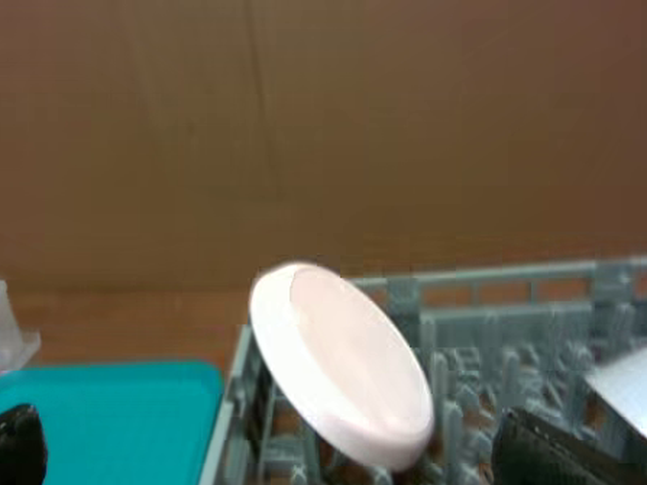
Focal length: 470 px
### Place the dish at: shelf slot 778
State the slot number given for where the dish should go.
Shelf slot 778

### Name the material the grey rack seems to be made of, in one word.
Plastic

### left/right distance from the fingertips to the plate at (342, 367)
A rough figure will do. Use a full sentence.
The lateral shift required before the jaws line up with the plate at (342, 367) is 52 millimetres to the right.

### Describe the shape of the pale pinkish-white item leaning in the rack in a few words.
Round and shallow, like a dish

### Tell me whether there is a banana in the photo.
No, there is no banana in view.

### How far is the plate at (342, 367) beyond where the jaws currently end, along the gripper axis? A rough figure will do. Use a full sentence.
The along-axis distance from the fingertips to the plate at (342, 367) works out to 201 millimetres.

